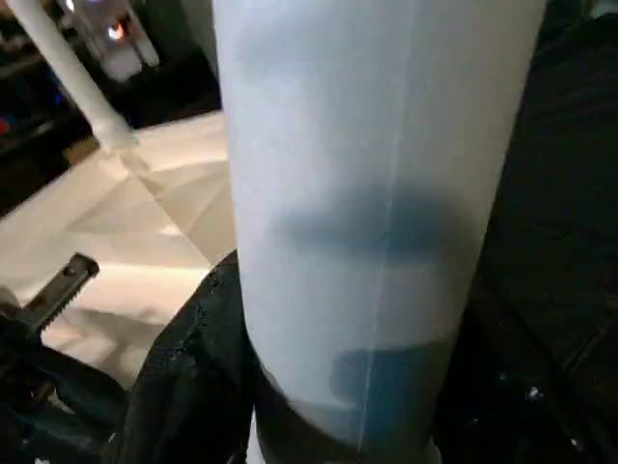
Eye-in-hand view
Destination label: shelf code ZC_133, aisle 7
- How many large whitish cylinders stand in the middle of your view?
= Just one.
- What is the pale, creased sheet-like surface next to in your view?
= It is next to the large whitish cylinder, on its left side.
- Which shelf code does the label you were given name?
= ZC_133
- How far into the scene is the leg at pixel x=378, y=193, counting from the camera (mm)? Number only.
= 48
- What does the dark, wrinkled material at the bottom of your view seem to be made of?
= It looks like shiny black plastic or fabric.
